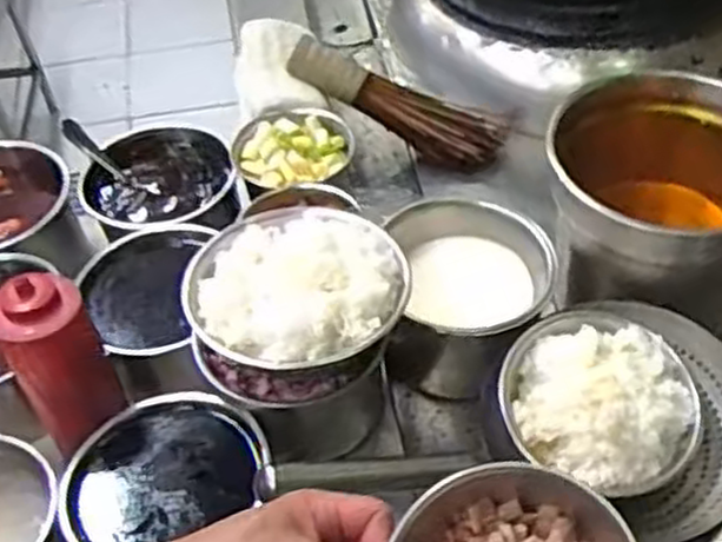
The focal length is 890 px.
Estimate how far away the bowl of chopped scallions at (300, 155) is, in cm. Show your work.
Opposite edges: (232, 158), (354, 139)
Physical span across the view ≈ 13.3 cm
Span in pixels = √((354 − 232)² + (158 − 139)²) = 123 px
Distance from the camera = focal length × physical span / span in pixels = 890 × 13.3 / 123 = 96.2 cm
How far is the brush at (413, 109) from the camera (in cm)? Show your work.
Opposite edges: (286, 62), (504, 145)
Physical span across the view ≈ 28.4 cm
Span in pixels = √((504 − 286)² + (145 − 62)²) = 233 px
Distance from the camera = focal length × physical span / span in pixels = 890 × 28.4 / 233 = 108.5 cm
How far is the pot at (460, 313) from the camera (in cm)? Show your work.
Opposite edges: (465, 198), (465, 401)
Physical span across the view ≈ 20.3 cm
Span in pixels = 401 − 198 = 203 px
Distance from the camera = focal length × physical span / span in pixels = 890 × 20.3 / 203 = 89.0 cm
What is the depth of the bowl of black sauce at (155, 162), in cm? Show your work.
Opposite edges: (79, 183), (237, 183)
Physical span across the view ≈ 16.8 cm
Span in pixels = 237 − 79 = 158 px
Distance from the camera = focal length × physical span / span in pixels = 890 × 16.8 / 158 = 94.6 cm
